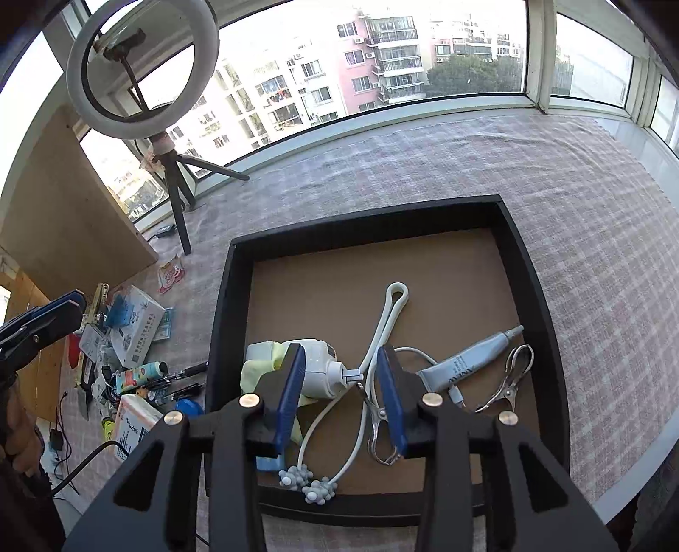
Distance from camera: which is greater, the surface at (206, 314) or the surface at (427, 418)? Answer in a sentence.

Ranking the surface at (206, 314) and the surface at (427, 418) by depth, the farther comes out as the surface at (206, 314).

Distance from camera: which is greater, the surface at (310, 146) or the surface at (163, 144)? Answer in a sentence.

Ranking the surface at (310, 146) and the surface at (163, 144) by depth, the farther comes out as the surface at (310, 146).

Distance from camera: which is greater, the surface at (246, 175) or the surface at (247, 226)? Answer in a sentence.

Ranking the surface at (246, 175) and the surface at (247, 226) by depth, the farther comes out as the surface at (246, 175).

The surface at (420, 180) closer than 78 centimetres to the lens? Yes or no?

yes

